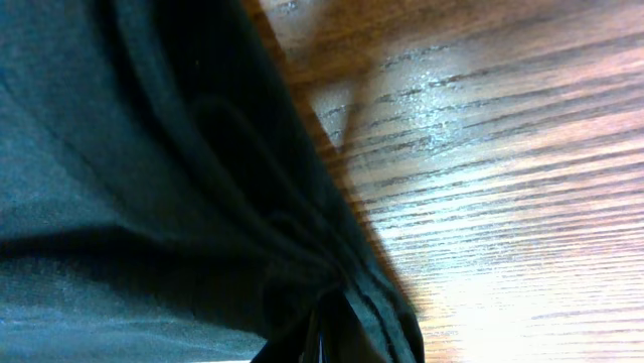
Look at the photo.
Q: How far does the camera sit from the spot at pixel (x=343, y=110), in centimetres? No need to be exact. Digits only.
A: 6
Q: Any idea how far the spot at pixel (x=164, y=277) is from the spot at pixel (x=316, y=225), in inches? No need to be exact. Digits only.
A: 2
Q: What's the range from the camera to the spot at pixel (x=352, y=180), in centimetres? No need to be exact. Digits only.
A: 8
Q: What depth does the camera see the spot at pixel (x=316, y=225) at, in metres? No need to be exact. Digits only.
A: 0.08
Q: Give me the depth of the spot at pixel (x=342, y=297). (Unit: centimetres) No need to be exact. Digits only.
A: 8
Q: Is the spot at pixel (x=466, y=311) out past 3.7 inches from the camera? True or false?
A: True.
